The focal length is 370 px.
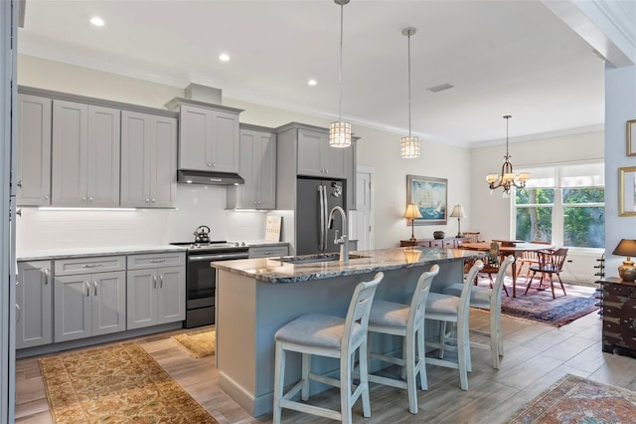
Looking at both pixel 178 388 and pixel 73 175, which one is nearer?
pixel 178 388

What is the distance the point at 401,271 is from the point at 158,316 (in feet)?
8.78

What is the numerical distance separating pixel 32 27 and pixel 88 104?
2.59 ft

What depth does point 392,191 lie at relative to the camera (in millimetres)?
7484

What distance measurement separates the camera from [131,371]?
3.10 metres

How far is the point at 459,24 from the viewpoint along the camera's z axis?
3.45 meters

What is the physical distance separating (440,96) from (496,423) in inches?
177

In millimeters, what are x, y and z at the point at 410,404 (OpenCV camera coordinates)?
(614, 1272, 2469)

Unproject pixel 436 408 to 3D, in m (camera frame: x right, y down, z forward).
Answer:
(0.80, 1.33, 2.52)

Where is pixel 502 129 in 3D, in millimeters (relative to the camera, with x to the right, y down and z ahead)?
(3790, -1686, 7676)

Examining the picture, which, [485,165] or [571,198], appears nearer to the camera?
[571,198]

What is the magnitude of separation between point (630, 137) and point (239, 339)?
13.4ft

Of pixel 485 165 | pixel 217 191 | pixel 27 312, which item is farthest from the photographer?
pixel 485 165

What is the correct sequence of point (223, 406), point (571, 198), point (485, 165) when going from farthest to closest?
point (485, 165)
point (571, 198)
point (223, 406)

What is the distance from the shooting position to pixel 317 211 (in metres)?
5.24

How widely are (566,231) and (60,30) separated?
8803mm

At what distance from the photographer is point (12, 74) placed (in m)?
1.17

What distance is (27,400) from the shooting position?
8.62 ft

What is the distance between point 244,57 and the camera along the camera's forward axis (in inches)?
166

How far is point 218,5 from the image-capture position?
10.4 ft

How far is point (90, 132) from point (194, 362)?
260 centimetres

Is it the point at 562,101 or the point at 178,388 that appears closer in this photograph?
the point at 178,388

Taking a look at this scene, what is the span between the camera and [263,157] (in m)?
5.26
